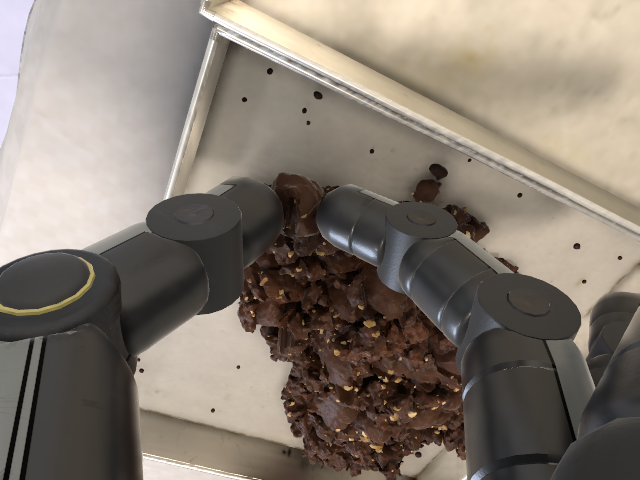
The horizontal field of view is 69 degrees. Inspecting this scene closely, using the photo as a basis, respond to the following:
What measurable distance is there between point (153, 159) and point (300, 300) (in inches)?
4.10

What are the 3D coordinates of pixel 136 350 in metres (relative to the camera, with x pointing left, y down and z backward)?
(0.043, 0.026, -0.110)

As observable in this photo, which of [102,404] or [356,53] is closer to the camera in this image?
[102,404]

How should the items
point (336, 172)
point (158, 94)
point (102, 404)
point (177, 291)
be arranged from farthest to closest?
point (336, 172), point (158, 94), point (177, 291), point (102, 404)

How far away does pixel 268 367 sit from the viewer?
31.1cm

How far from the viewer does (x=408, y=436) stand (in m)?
0.31

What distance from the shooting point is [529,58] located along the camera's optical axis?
0.20 m

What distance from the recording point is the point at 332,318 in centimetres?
24.0

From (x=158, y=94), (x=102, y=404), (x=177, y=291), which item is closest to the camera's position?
(x=102, y=404)

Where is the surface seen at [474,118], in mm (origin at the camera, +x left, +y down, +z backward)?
(-73, -57, -219)

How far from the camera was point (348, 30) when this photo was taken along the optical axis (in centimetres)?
19.7

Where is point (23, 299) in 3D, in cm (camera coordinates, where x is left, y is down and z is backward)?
(5.8, 1.2, -9.0)

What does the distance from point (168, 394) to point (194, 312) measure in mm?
232

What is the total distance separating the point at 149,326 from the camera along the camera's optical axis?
4.28 inches

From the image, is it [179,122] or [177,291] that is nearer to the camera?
[177,291]

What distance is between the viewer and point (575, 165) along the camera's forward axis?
0.768ft

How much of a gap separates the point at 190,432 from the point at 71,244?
163mm

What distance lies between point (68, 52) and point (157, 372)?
20.2 centimetres

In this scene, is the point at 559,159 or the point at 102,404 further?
the point at 559,159

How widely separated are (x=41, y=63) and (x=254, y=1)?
0.327 ft

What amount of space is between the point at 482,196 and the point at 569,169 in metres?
0.04

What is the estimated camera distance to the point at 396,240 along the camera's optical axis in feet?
0.44

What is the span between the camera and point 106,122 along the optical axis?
219 millimetres
